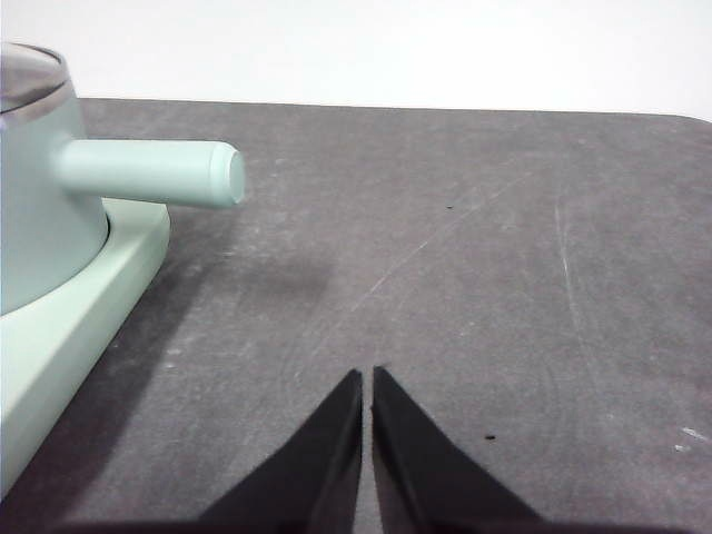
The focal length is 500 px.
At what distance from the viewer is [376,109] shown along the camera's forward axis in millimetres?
677

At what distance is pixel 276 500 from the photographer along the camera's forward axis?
0.231 feet

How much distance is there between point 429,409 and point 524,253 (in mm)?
178

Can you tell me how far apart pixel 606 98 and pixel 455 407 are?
56.8 centimetres

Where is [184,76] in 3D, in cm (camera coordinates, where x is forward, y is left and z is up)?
(67.4, 24.2, 25.3)

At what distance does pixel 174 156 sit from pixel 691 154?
1.878 feet

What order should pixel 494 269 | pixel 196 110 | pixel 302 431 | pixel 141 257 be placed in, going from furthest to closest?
pixel 196 110 → pixel 494 269 → pixel 141 257 → pixel 302 431

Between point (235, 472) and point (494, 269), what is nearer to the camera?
point (235, 472)

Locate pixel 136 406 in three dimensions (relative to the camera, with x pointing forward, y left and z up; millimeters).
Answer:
(258, 117, -72)

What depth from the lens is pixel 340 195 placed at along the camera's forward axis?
0.464 metres

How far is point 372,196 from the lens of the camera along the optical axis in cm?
46.4

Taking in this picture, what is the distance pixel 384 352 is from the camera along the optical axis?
0.296m

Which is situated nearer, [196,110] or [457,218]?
[457,218]

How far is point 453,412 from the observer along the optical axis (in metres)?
0.261

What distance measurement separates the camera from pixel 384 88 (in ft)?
2.199

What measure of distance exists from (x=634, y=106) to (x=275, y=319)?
59.6 centimetres

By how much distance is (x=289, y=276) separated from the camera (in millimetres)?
356
